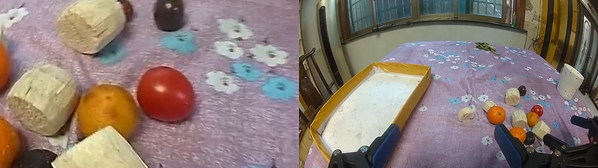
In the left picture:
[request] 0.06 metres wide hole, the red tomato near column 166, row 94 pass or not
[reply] Yes
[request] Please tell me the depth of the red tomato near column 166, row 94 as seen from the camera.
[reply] Its depth is about 17.7 centimetres.
